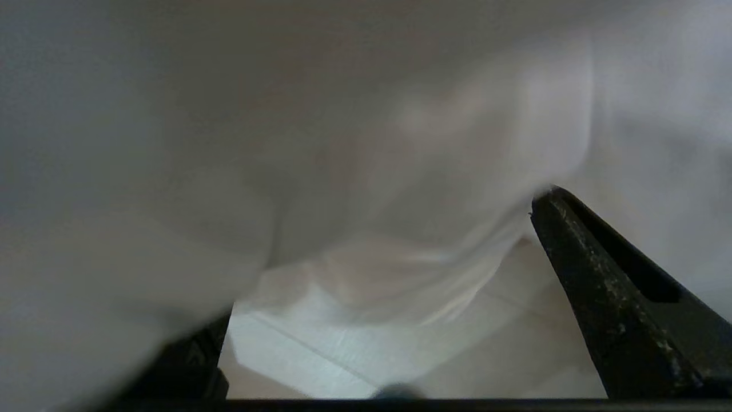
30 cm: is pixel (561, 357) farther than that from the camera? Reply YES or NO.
YES
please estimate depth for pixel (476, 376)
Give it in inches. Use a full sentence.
The estimated depth of pixel (476, 376) from the camera is 21.8 in.
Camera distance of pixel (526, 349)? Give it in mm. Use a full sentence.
The depth of pixel (526, 349) is 540 mm.
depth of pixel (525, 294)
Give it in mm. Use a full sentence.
The estimated depth of pixel (525, 294) from the camera is 546 mm.
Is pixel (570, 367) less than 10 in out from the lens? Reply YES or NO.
NO
